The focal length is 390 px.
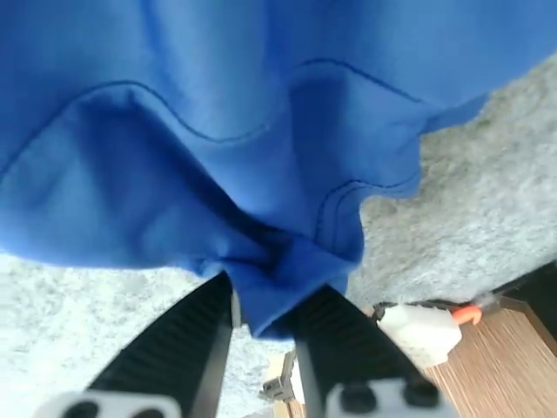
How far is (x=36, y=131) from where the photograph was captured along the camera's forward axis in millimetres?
87

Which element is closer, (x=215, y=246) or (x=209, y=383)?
(x=209, y=383)

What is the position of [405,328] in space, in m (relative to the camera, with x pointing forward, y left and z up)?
(0.218, -0.071, -0.066)

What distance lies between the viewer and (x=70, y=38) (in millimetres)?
79

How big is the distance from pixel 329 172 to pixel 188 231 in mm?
46

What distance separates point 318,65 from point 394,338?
17.4 centimetres

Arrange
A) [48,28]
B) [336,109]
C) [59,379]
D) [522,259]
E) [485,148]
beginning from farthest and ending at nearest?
[522,259] > [59,379] > [485,148] > [336,109] > [48,28]

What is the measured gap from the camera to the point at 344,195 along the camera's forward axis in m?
0.125

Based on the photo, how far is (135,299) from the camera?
15.4cm

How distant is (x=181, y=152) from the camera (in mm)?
104

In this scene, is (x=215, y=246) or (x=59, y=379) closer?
(x=215, y=246)

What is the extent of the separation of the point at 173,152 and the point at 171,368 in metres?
0.053

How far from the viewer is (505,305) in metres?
0.258

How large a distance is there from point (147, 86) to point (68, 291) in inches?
3.52

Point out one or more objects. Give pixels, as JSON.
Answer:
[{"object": "blue shirt", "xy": [262, 157]}]

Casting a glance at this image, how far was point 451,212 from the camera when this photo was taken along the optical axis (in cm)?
16.7

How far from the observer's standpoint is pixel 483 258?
207 mm

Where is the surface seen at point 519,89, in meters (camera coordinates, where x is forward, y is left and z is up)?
(0.125, -0.077, 0.038)
